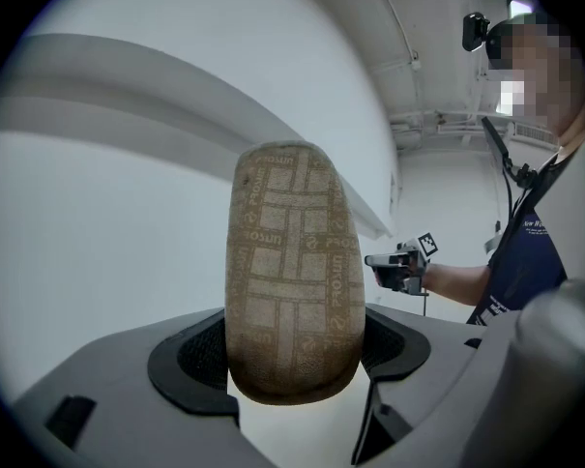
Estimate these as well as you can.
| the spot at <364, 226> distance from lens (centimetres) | 150.2 |
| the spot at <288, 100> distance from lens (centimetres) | 36.8 |
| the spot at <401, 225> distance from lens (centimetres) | 223.8 |
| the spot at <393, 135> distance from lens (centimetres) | 191.9 |
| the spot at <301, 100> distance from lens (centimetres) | 40.5 |
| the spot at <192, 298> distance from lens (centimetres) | 40.6 |
